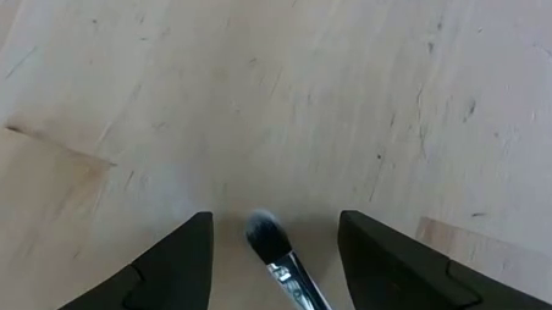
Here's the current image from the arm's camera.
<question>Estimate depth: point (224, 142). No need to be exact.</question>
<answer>4 inches</answer>
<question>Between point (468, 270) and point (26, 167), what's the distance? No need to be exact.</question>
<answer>4 inches</answer>
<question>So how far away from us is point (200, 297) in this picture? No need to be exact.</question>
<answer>3 inches</answer>
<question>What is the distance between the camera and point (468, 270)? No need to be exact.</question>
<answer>3 inches</answer>
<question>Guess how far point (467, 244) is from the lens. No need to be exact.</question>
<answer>4 inches</answer>
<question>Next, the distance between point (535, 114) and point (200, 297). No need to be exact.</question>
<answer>4 inches</answer>
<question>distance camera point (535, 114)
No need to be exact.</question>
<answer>5 inches</answer>
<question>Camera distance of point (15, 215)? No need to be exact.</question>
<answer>4 inches</answer>
